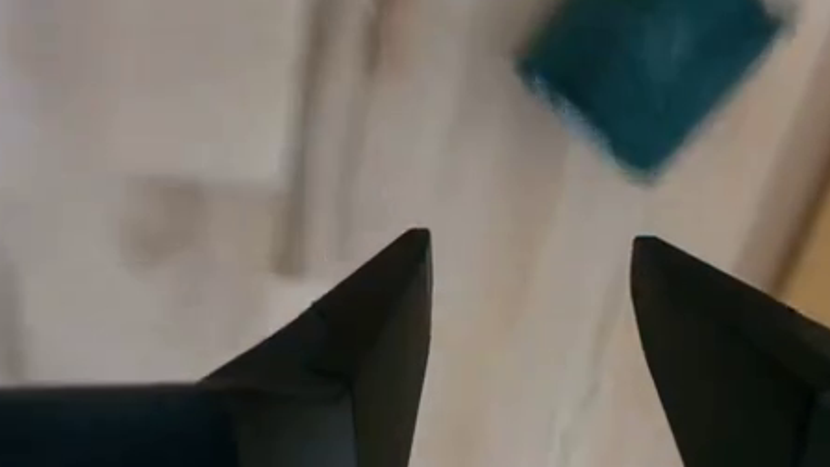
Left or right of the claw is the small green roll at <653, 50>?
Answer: right
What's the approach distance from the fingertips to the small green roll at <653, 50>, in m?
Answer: about 0.068 m
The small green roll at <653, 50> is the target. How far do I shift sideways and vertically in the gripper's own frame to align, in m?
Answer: right 0.037 m, up 0.024 m
